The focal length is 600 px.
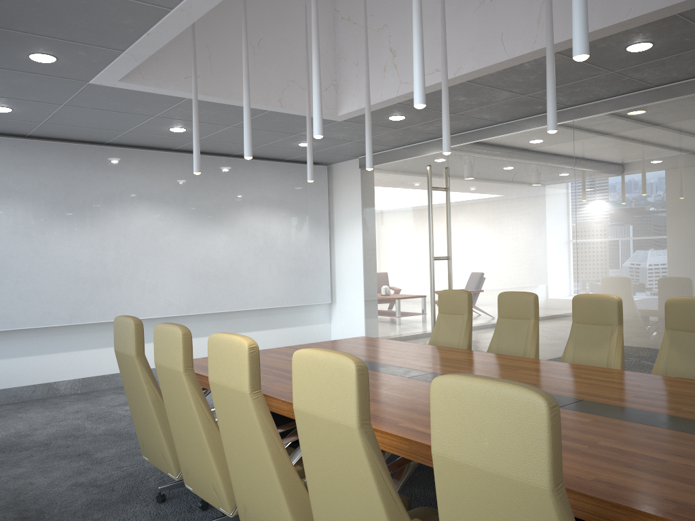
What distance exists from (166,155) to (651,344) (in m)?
6.97

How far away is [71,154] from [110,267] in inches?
64.0

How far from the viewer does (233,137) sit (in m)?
8.38

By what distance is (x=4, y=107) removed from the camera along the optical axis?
6472mm

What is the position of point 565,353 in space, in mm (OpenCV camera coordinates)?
(1913, 815, 5294)

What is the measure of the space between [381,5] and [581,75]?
2261 mm

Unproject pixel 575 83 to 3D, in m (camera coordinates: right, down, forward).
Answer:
(2.35, -1.82, 6.19)

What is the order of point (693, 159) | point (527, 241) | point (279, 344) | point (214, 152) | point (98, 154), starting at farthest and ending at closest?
1. point (279, 344)
2. point (214, 152)
3. point (98, 154)
4. point (527, 241)
5. point (693, 159)

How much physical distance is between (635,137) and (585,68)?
1383 mm

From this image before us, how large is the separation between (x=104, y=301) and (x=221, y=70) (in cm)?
392

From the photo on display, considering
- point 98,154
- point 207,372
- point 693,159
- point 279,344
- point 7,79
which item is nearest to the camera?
point 207,372

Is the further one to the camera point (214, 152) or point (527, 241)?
point (214, 152)

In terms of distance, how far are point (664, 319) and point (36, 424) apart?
22.9 feet

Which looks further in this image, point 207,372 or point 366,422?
point 207,372

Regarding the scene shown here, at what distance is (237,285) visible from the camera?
31.9ft

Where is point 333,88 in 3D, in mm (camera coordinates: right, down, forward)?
(-167, -2066, 7229)

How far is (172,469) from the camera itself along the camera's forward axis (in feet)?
13.6

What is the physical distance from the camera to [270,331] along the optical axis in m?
10.3

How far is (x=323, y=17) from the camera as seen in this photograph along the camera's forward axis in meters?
7.15

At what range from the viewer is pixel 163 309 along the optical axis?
8962mm

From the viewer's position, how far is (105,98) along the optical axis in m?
6.23

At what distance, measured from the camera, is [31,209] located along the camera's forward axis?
788 cm

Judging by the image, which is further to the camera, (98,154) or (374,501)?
(98,154)
